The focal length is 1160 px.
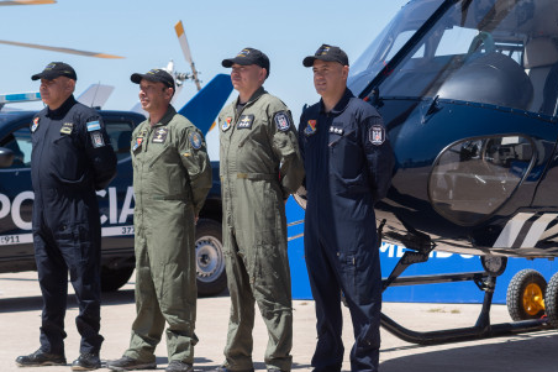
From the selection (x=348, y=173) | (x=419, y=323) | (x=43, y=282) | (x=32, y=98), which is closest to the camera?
(x=348, y=173)

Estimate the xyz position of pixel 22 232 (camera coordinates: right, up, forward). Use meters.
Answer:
(-2.41, -0.44, 11.09)

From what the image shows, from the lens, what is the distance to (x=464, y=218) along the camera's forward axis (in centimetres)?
644

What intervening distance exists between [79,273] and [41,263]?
32cm

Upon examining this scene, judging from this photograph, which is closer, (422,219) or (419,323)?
(422,219)

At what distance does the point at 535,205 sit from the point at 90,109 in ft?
9.35

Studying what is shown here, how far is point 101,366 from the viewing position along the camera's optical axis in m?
7.38

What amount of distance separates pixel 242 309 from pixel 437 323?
137 inches

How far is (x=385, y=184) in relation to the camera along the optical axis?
6.09m

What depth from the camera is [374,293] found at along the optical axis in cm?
611

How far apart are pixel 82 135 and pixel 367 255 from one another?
2.15 metres

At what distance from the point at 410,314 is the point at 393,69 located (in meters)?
4.19

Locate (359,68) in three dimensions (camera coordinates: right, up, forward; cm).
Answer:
(51, 74, 729)

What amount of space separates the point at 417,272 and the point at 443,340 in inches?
91.3

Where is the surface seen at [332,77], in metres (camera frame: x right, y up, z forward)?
(0.29, 0.58, 6.20)

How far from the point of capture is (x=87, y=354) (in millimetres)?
7212

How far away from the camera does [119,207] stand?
458 inches

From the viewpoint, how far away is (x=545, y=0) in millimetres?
6776

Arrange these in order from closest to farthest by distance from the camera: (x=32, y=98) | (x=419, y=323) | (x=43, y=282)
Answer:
1. (x=43, y=282)
2. (x=419, y=323)
3. (x=32, y=98)

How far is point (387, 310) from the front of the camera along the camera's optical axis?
10791mm

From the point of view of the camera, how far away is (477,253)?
6.84m

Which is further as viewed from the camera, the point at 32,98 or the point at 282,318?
the point at 32,98
